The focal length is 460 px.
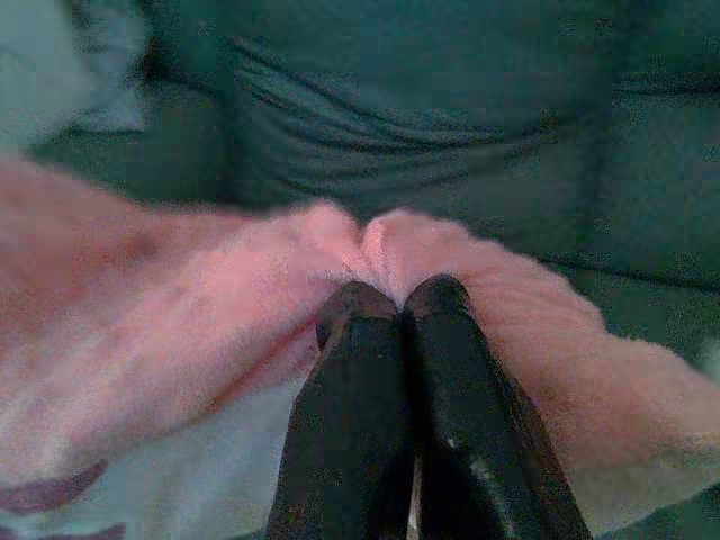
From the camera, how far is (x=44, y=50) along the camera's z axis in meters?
0.466

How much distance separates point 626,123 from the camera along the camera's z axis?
0.538m

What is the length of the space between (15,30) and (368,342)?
553 millimetres

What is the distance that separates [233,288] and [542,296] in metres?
0.076

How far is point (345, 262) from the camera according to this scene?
0.106 metres

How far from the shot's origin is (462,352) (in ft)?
0.218

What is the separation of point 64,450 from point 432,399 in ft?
0.239

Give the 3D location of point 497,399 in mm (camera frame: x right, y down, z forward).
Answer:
(18, 18, 61)

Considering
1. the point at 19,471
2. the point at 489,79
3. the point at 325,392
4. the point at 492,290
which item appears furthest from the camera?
the point at 489,79

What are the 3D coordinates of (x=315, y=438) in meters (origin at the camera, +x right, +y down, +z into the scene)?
(-0.006, 0.022, 0.058)

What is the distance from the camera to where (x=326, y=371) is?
6.5 centimetres

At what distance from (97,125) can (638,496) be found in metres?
0.590

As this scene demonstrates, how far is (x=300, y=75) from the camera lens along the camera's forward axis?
1.736 feet

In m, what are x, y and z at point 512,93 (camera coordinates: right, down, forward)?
(0.169, -0.192, 0.507)

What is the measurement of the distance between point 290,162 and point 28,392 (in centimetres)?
50.2

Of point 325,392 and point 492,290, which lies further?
point 492,290

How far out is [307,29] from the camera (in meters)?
0.503

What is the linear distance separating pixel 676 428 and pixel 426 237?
68 millimetres

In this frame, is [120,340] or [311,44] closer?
[120,340]

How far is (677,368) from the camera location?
0.087m

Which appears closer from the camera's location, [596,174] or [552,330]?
[552,330]

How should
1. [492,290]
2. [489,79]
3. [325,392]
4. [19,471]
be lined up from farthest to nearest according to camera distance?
[489,79]
[492,290]
[19,471]
[325,392]

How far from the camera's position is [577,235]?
576mm
